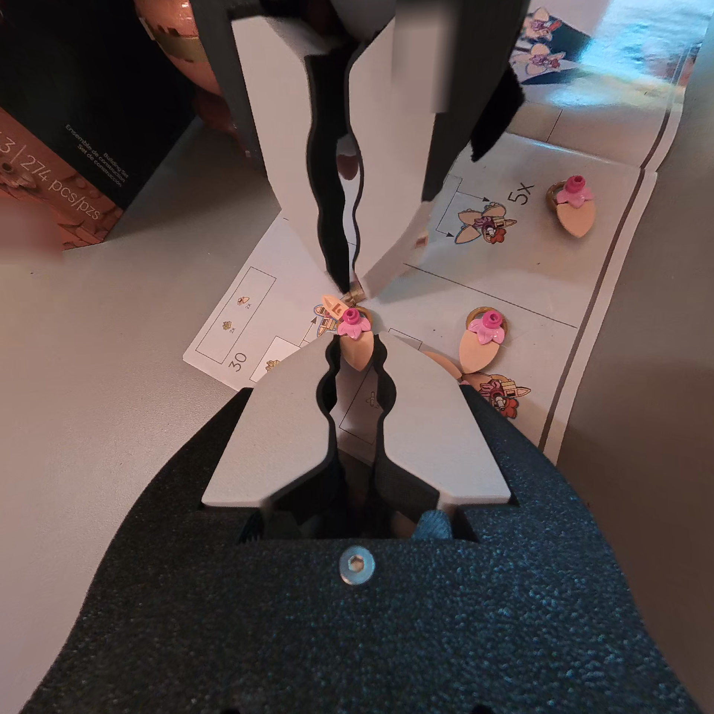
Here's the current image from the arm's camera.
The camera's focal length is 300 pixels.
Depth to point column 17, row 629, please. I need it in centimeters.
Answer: approximately 13.0 cm
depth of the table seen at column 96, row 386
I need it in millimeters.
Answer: approximately 159 mm
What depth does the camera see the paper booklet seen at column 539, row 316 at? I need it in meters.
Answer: approximately 0.142 m
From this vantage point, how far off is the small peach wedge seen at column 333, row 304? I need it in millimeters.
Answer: approximately 145 mm
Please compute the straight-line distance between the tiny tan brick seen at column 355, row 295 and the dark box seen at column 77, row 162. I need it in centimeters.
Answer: approximately 16.6 cm
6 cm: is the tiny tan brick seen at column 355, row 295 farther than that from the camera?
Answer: yes
